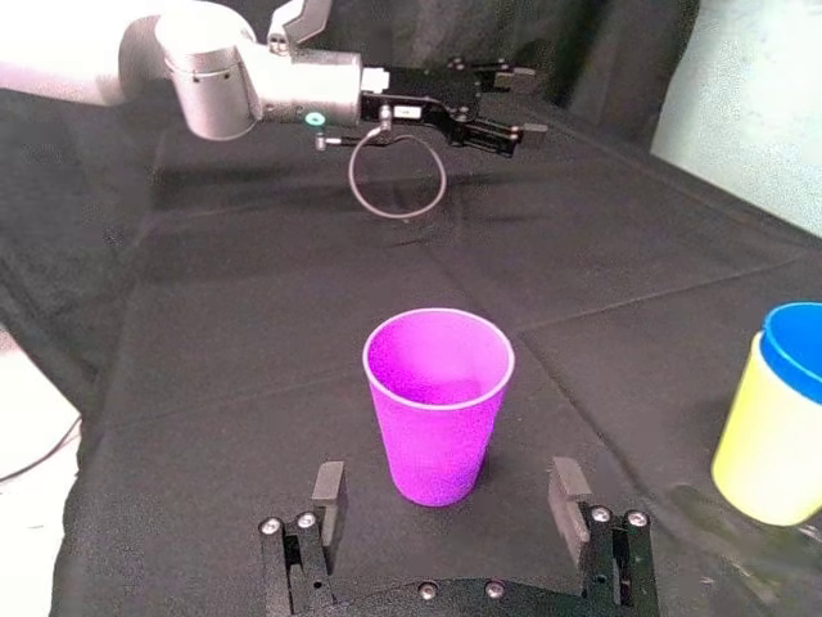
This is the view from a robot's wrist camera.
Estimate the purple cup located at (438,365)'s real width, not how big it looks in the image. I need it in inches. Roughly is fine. Width-wise, the purple cup located at (438,365) comes in at 2 in.
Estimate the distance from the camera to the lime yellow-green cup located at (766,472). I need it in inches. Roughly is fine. From the viewpoint of this photo, the lime yellow-green cup located at (766,472) is 9 in away.
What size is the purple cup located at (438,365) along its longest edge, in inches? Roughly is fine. The object referred to as the purple cup located at (438,365) is roughly 4 in long.
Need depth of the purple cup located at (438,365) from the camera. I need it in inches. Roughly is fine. In camera coordinates, the purple cup located at (438,365) has a depth of 10 in.
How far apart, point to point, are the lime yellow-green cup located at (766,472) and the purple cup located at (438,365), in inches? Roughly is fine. Measured point to point, the lime yellow-green cup located at (766,472) and the purple cup located at (438,365) are 6 in apart.
